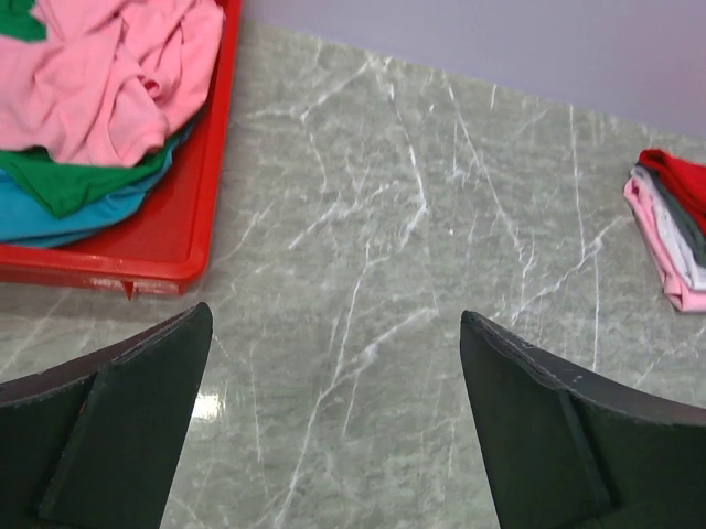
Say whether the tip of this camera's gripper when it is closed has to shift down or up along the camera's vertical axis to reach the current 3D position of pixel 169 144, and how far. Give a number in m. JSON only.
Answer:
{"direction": "up", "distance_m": 0.133}

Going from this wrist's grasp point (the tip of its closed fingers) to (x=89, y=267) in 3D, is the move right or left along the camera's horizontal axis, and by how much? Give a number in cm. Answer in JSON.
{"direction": "left", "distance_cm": 17.5}

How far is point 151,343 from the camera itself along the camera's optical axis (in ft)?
0.349

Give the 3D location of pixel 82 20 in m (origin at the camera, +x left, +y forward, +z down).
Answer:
(0.251, 0.399, -0.231)

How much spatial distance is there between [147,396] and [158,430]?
0.039 ft

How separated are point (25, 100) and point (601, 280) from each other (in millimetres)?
650

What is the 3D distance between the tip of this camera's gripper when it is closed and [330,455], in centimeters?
25.7

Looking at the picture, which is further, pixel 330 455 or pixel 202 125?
pixel 202 125

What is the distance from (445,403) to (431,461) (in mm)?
54

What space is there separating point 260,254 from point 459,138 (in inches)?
13.16

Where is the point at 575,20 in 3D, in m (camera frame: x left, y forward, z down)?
(-0.310, 0.591, -0.342)

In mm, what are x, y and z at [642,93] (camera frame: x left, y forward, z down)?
(-482, 707, -289)

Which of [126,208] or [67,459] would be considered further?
[126,208]

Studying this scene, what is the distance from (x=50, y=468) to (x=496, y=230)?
526 millimetres

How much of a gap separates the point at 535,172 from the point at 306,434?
0.477m

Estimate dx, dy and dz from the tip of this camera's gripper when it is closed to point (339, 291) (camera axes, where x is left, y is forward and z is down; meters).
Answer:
(0.006, 0.284, 0.007)

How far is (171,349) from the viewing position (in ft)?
0.382

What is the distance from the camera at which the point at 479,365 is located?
126mm

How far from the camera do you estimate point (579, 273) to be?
54.9cm

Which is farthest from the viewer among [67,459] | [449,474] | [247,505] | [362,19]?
[362,19]

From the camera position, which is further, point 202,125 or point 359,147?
point 359,147

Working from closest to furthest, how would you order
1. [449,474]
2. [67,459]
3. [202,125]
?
[67,459] < [449,474] < [202,125]

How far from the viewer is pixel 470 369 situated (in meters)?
0.135

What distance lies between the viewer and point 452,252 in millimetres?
500

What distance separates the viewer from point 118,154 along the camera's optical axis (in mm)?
376

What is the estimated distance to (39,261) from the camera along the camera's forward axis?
29.1 centimetres

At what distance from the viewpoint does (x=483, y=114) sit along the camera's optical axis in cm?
63.3
